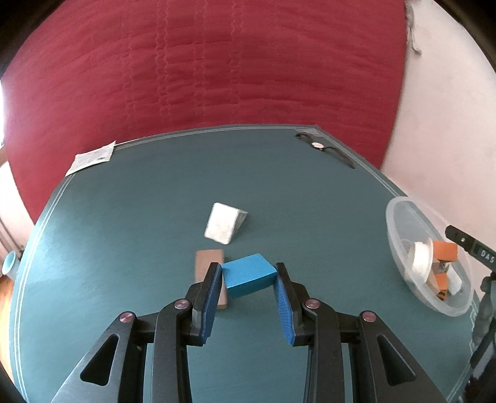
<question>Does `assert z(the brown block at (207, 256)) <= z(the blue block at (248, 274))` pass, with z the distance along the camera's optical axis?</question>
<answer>No.</answer>
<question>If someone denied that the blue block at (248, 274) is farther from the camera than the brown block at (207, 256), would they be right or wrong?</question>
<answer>Right.</answer>
